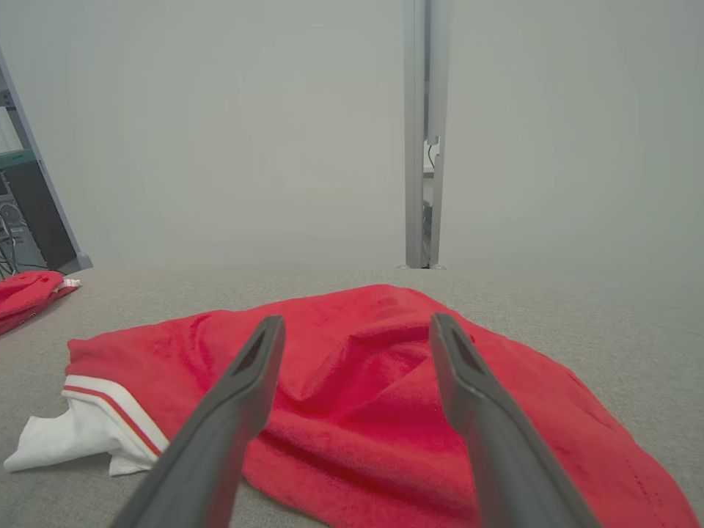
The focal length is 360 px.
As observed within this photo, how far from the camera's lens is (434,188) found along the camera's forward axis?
0.74 metres

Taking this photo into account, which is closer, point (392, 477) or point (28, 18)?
point (392, 477)

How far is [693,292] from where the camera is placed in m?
0.38

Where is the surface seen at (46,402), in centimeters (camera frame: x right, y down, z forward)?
(-24.7, 11.2, 27.9)

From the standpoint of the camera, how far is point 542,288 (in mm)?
408

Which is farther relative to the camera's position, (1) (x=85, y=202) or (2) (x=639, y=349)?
(1) (x=85, y=202)

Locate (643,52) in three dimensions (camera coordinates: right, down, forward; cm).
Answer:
(45.0, -32.7, 56.7)

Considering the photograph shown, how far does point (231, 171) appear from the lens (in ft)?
2.77

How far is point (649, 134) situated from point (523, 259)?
11.32 inches

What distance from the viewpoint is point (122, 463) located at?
222 mm

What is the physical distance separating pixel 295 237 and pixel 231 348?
60.9 cm

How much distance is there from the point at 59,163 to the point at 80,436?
103.0 cm

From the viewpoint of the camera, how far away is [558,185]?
67.3 cm

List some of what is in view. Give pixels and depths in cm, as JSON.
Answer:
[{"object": "garment", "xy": [353, 381], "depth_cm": 24.1}]

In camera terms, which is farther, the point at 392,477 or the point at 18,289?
the point at 18,289

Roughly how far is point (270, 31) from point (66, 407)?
0.70 meters

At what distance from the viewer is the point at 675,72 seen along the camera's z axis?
56.2 centimetres

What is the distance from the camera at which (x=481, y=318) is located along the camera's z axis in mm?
345
